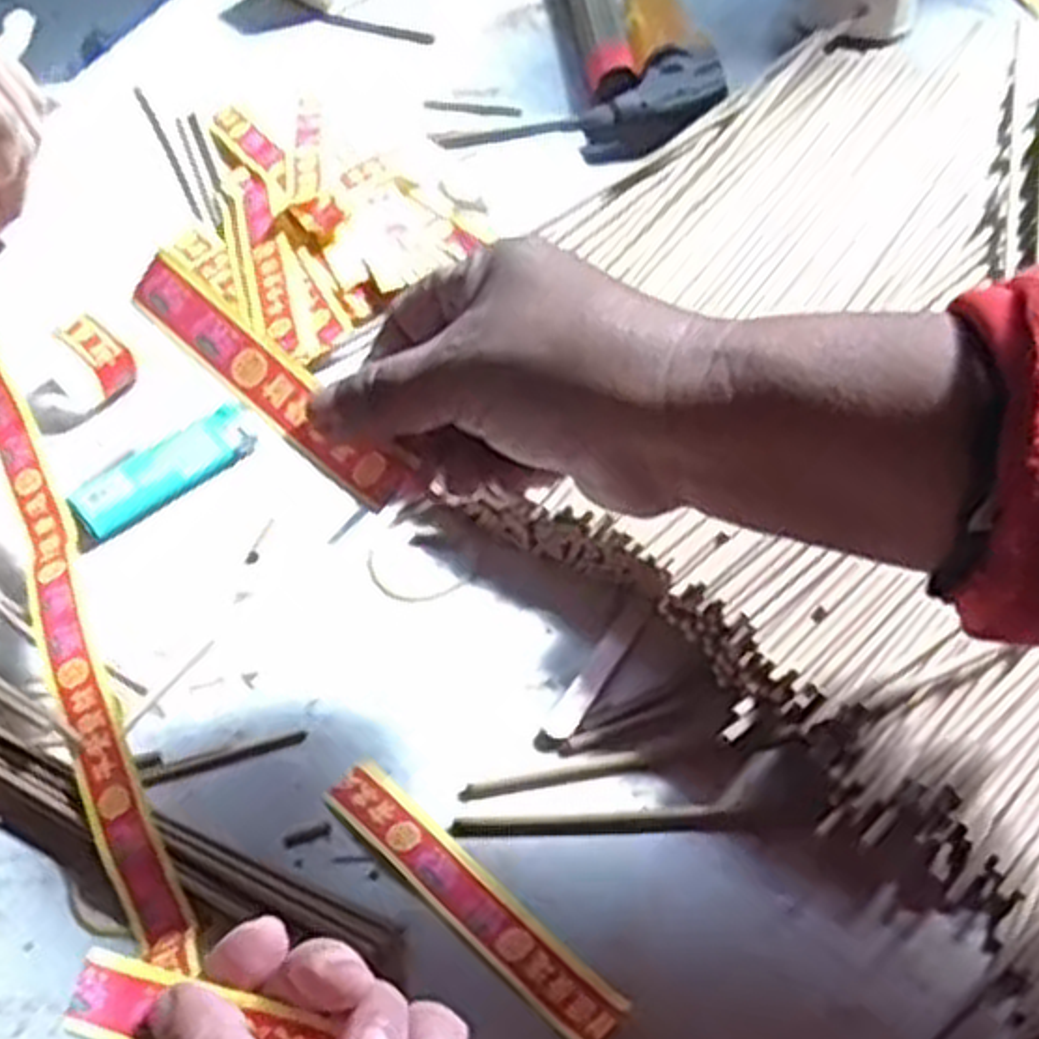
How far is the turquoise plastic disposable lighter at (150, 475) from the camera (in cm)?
51.7
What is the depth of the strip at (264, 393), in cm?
38.2
